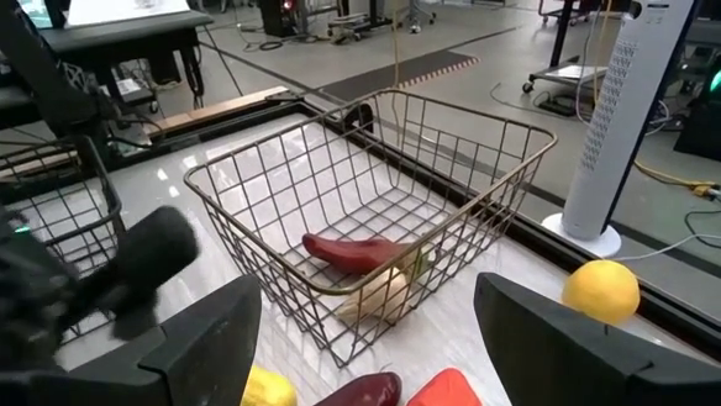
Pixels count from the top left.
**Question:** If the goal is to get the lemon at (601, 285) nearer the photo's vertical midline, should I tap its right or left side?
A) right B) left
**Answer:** A

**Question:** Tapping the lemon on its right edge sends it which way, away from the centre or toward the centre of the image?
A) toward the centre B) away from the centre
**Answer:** A

